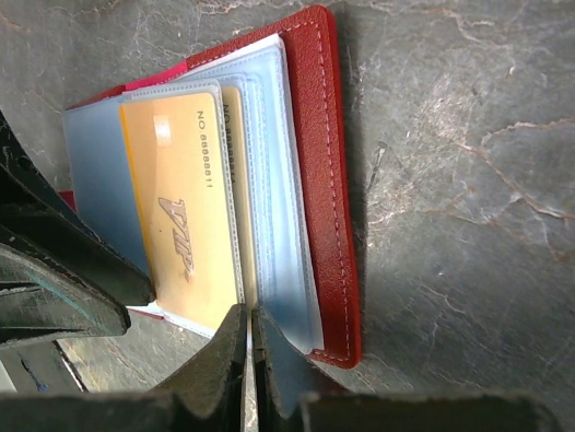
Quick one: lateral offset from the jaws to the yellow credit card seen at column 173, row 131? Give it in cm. left: 2.5 cm
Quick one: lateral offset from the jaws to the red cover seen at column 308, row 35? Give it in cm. right: 1.7 cm
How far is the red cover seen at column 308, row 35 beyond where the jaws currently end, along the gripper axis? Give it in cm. about 3.7 cm
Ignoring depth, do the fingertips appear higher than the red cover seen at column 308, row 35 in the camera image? no
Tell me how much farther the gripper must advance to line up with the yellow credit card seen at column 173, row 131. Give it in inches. about 1.9 in
